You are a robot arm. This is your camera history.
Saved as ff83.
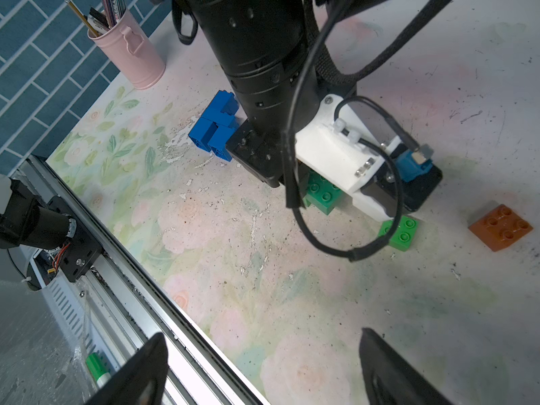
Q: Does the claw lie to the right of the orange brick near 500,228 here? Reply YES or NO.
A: NO.
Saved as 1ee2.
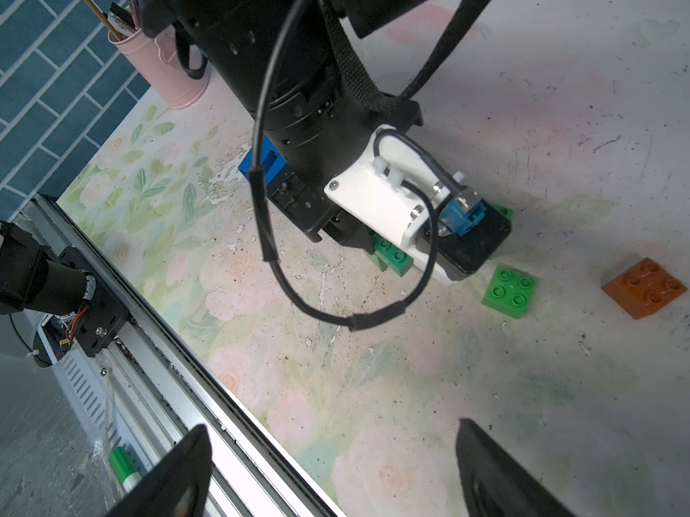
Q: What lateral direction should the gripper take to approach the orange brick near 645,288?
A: Right.
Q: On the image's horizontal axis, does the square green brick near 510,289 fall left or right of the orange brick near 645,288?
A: Left.
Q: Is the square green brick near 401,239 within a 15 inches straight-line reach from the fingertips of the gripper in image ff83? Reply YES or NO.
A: YES.
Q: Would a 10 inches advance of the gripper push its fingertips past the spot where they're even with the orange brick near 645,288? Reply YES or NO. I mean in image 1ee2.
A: YES.
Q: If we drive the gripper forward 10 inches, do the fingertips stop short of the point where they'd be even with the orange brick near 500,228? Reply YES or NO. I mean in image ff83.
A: NO.
